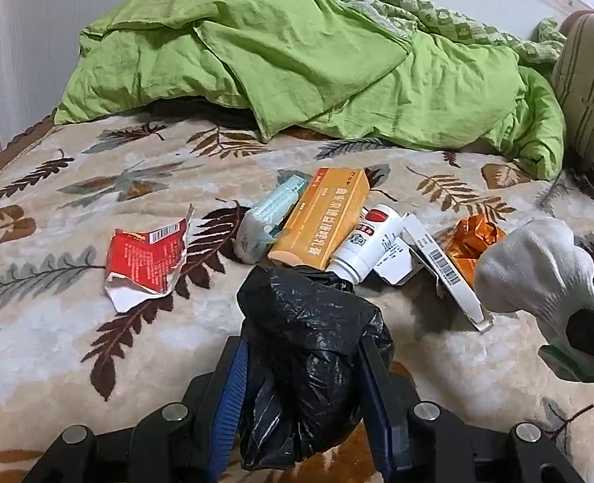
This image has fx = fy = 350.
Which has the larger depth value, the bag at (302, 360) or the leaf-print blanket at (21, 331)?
The leaf-print blanket, by depth.

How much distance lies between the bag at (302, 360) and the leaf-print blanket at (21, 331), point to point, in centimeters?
Roughly 22.2 centimeters.

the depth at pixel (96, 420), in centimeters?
Around 14.7 centimeters.

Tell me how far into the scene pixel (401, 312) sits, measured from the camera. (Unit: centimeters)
Roughly 25.0 centimeters from the viewpoint.

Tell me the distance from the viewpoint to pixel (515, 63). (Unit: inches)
The depth is 23.4 inches.

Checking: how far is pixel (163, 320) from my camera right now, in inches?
Around 8.6 inches.

